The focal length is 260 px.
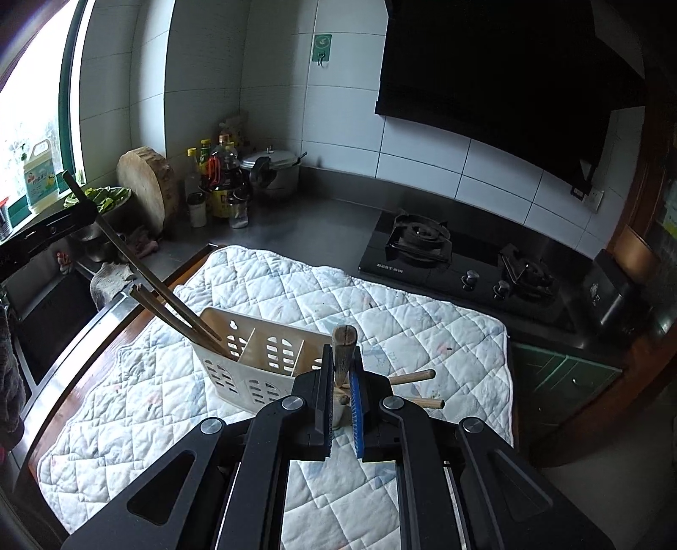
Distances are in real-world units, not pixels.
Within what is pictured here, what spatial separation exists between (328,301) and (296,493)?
36.4 cm

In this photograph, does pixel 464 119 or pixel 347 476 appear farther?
pixel 464 119

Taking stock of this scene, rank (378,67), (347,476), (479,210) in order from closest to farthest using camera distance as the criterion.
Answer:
1. (347,476)
2. (378,67)
3. (479,210)

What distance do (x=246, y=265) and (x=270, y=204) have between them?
0.428 metres

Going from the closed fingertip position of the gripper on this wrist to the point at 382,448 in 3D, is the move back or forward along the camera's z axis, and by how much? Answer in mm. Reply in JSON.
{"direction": "back", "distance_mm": 62}

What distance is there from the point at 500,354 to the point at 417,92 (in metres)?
0.816

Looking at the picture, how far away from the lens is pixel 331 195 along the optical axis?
103.1 centimetres

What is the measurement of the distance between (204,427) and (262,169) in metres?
0.864

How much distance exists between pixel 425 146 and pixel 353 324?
746mm

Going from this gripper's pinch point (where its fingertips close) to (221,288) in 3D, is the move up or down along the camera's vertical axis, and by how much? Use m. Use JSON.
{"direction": "up", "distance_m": 0.035}

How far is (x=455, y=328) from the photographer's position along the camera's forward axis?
50.4 cm

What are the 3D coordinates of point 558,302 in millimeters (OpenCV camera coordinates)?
(782, 51, 673)

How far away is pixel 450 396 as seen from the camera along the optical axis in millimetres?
384

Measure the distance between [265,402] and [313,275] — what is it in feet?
1.129

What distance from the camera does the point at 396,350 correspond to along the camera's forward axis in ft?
1.488

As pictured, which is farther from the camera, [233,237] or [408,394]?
[233,237]

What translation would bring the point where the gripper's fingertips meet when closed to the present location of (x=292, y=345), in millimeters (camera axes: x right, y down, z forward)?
(-56, 33, 178)

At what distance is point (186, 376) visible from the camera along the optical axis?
357mm

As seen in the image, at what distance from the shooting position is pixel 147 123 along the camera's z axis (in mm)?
598

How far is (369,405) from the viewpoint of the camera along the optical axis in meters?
0.084

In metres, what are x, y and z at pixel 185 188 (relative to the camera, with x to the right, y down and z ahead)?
(-0.510, -0.336, 0.726)

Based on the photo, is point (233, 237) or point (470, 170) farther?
point (470, 170)

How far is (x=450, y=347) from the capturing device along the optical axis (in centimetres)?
46.6

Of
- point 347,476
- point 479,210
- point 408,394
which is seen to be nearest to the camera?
point 347,476

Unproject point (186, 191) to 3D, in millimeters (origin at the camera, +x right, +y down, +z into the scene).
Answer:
(-506, -327, 727)

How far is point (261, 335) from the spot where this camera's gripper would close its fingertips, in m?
0.201

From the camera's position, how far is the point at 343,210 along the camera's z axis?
0.960 meters
